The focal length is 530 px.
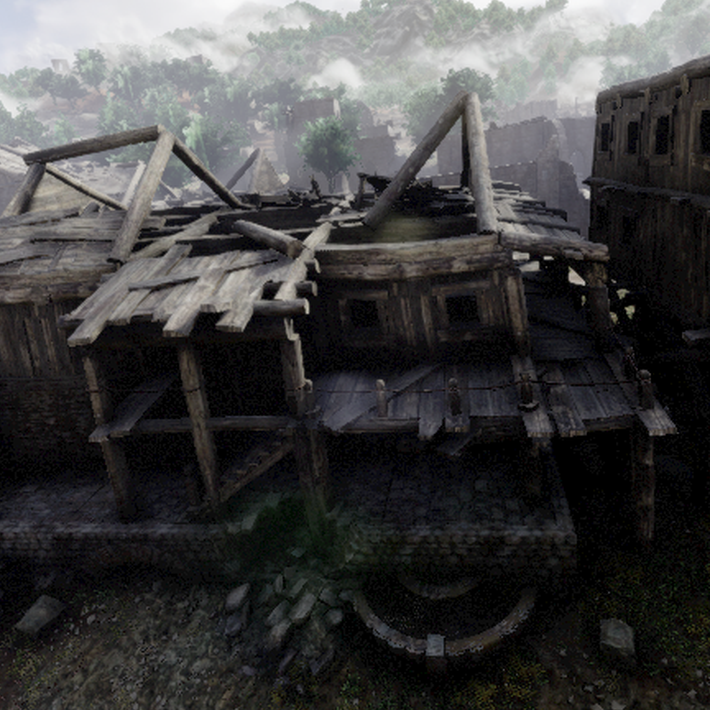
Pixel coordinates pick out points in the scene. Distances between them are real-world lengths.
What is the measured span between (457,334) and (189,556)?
8052 millimetres

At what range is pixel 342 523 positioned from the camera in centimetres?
1207

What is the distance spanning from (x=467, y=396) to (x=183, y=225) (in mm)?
11470

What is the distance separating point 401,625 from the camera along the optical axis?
1106cm

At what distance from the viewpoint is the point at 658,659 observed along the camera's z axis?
999 centimetres

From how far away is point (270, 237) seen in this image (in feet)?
41.3

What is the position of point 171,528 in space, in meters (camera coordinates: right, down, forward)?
(-4.18, 3.92, 12.80)

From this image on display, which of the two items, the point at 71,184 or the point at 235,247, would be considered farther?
the point at 71,184

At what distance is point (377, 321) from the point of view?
22903 mm

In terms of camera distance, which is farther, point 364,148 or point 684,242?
point 364,148

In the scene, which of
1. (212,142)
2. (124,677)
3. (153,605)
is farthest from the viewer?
(212,142)

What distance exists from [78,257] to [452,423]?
10426mm

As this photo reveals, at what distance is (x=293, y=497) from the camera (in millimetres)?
13221

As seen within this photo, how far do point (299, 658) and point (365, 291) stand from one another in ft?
25.4

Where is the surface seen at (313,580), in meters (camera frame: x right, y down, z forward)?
(-0.88, 4.89, 12.14)

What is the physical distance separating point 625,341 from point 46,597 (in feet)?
49.6

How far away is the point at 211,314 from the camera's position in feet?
35.3

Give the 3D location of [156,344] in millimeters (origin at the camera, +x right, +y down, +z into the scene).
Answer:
(-4179, -285, 11425)

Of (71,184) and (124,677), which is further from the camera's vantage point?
(71,184)

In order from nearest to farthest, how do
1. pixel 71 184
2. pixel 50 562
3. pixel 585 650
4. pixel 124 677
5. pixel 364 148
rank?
pixel 585 650
pixel 124 677
pixel 50 562
pixel 71 184
pixel 364 148

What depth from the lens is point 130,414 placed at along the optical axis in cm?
1247

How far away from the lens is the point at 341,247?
12.4 metres

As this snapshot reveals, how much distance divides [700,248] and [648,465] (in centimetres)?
508
